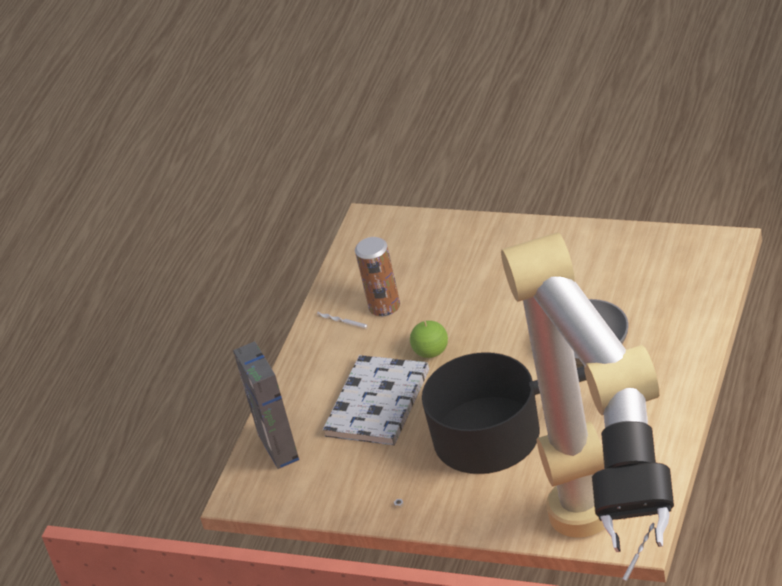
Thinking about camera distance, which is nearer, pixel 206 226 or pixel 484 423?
pixel 484 423

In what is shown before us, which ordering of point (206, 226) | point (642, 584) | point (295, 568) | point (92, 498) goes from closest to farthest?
point (295, 568) → point (642, 584) → point (92, 498) → point (206, 226)

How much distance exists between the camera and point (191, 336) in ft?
15.855

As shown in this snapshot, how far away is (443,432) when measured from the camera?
3.405 m

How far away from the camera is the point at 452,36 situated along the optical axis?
550.2 cm

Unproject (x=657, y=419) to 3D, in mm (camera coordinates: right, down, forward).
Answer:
(404, 191, 3460)

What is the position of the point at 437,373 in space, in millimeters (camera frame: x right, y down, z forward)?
(72, 123, 3489)

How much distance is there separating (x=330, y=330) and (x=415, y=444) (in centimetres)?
32.0

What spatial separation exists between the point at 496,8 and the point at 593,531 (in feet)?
8.167

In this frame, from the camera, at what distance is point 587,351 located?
9.842 feet

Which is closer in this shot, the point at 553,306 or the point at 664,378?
the point at 553,306

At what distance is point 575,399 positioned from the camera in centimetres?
316.5

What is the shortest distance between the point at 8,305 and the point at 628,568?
242.4cm

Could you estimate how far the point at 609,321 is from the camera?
3.621 metres

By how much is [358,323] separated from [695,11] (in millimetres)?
1974

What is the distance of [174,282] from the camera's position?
4.979 m

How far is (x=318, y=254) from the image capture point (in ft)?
16.293
